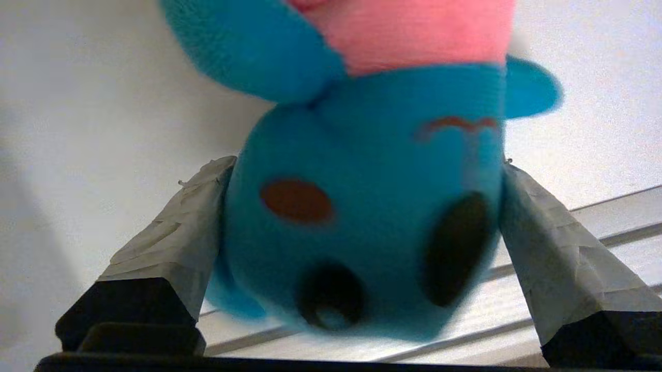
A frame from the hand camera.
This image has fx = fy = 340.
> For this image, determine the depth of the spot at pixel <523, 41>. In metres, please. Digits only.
0.164
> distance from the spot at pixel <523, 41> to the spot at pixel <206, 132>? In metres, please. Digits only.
0.166
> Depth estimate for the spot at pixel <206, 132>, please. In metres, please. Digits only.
0.174
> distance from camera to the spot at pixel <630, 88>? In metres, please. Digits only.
0.172
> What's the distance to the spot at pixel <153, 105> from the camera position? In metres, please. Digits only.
0.170
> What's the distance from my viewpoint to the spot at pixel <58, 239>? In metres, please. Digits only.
0.188
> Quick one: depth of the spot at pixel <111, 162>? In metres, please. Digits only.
0.177
